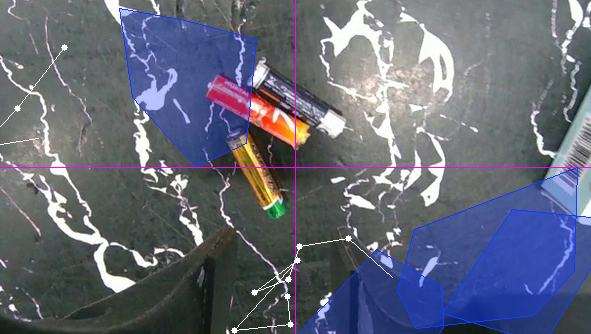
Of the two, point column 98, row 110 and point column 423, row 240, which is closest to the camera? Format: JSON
{"estimate": "point column 98, row 110"}
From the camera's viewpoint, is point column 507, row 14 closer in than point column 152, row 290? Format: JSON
{"estimate": false}
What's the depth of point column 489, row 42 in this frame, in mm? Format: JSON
{"estimate_mm": 169}
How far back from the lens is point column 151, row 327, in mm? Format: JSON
{"estimate_mm": 66}
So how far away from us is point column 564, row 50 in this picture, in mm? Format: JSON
{"estimate_mm": 170}
